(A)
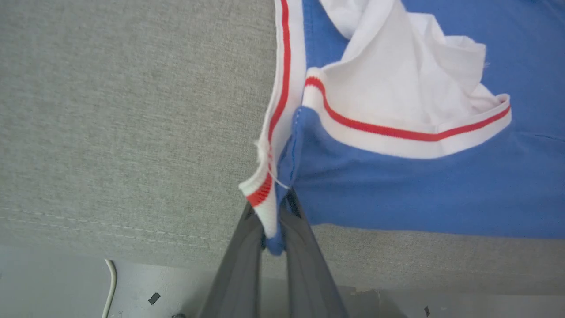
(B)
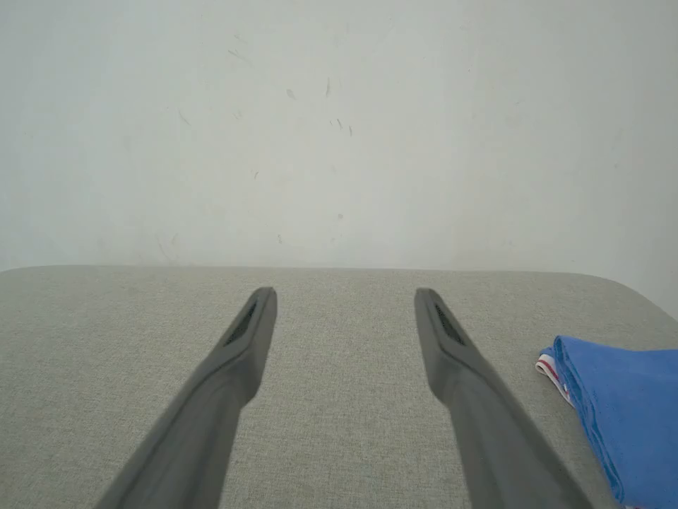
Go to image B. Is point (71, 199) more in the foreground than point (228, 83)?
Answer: no
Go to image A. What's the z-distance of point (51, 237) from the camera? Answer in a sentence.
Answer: The camera depth at point (51, 237) is 11 centimetres.
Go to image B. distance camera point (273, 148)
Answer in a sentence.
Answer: By my estimate, point (273, 148) is 62 centimetres from the camera.
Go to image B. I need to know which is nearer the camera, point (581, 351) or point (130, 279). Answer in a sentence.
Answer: Of point (581, 351) and point (130, 279), the shallower in depth is point (581, 351).
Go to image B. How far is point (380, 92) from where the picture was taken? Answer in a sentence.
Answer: Point (380, 92) is at a depth of 56 centimetres.
